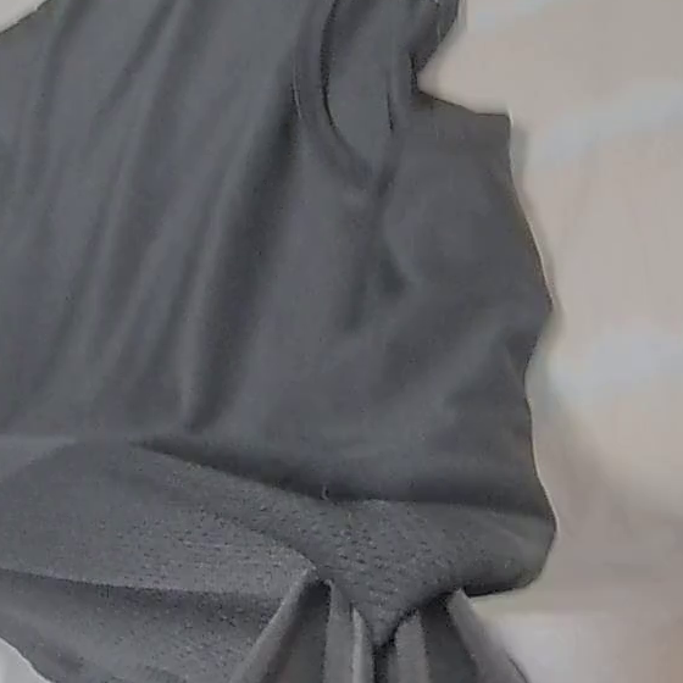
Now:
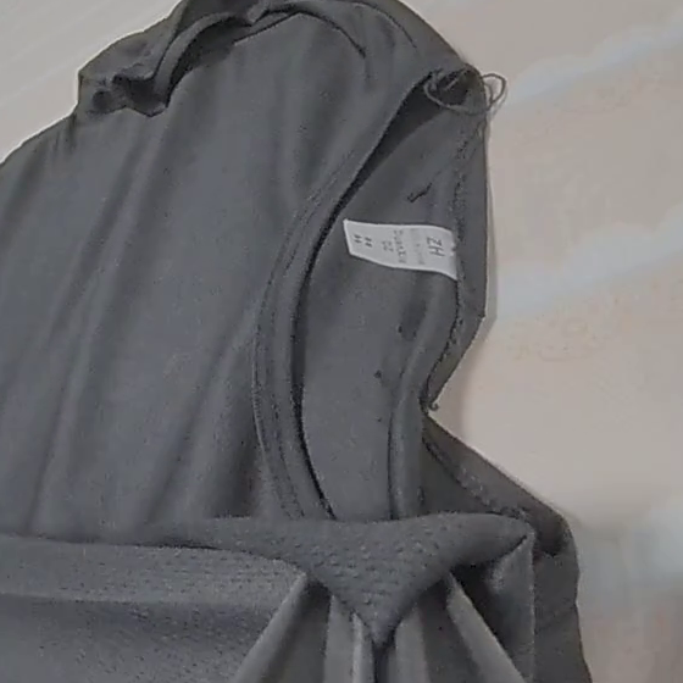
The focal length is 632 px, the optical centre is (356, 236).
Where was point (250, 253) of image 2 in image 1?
[288, 5]
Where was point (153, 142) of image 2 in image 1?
out of view
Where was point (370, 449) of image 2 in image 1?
[377, 94]
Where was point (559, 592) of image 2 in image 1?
[501, 161]
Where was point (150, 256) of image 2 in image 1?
[205, 22]
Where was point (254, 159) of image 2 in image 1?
out of view
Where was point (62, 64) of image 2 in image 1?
out of view
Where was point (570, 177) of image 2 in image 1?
out of view
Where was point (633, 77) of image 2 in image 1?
out of view
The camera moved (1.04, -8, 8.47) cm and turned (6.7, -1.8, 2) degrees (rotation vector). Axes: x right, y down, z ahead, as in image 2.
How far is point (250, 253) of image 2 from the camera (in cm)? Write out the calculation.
Match in image 1: (288, 5)
Lens distortion: too large to triangulate
Estimated depth ~ 21.7 cm
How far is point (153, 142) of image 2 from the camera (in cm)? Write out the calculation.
Match in image 1: out of view, so can't triangulate
Estimated depth ~ 29.8 cm
